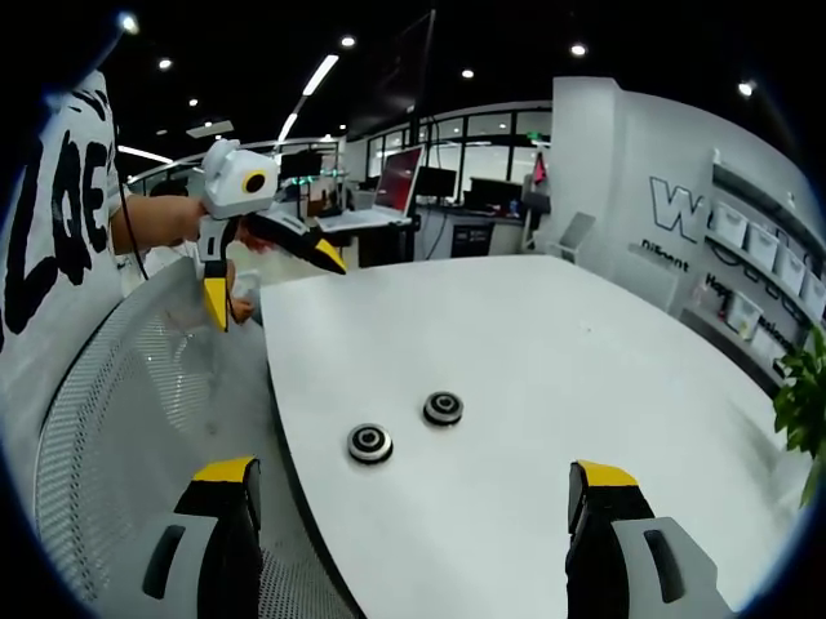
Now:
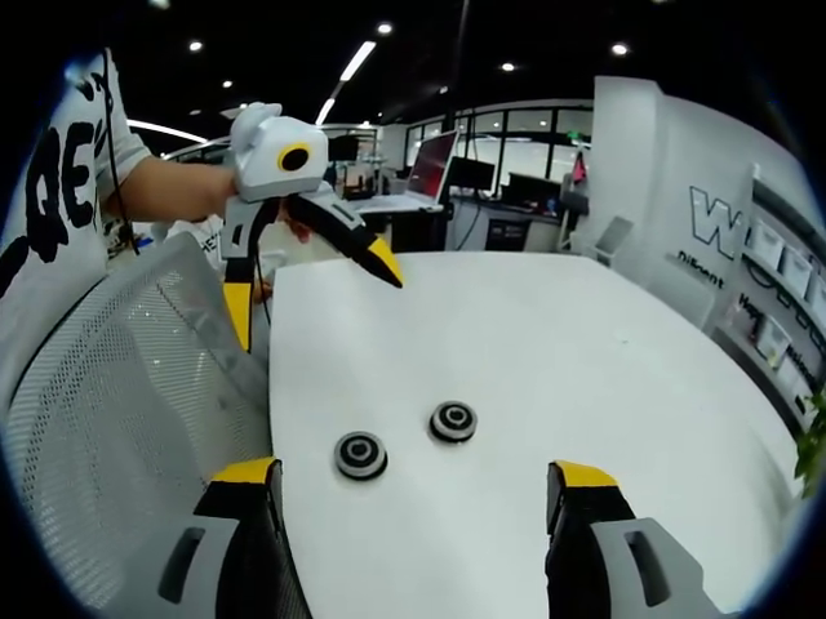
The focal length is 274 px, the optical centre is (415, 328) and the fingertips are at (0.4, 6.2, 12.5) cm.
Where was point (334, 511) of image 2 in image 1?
[352, 493]
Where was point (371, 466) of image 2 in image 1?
[379, 451]
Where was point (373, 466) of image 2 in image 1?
[381, 450]
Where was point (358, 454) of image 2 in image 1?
[368, 442]
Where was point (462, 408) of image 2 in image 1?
[450, 396]
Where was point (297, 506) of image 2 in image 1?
[318, 491]
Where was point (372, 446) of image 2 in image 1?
[379, 435]
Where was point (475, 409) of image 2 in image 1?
[461, 396]
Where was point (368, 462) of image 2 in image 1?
[377, 448]
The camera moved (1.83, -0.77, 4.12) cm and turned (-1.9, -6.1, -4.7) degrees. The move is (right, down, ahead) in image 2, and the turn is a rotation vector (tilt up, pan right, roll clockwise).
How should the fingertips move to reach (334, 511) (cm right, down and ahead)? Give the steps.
In image 1: (352, 493)
Lens distortion: too large to triangulate
Depth ≈ 17.0 cm
Right of the camera ≈ -6.2 cm
Down from the camera ≈ 14.0 cm
Offset = (right, down, depth) - fingertips = (-6.2, 14.0, 17.0) - (0.4, 6.2, 12.5) = (-6.6, 7.8, 4.5) cm
Is that point where the fingertips would close? no
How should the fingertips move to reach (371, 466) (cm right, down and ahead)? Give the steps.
In image 1: (379, 451)
Lens distortion: too large to triangulate
Depth ≈ 19.2 cm
Right of the camera ≈ -3.4 cm
Down from the camera ≈ 10.7 cm
Offset = (right, down, depth) - fingertips = (-3.4, 10.7, 19.2) - (0.4, 6.2, 12.5) = (-3.8, 4.5, 6.7) cm
Is that point where the fingertips would close? no
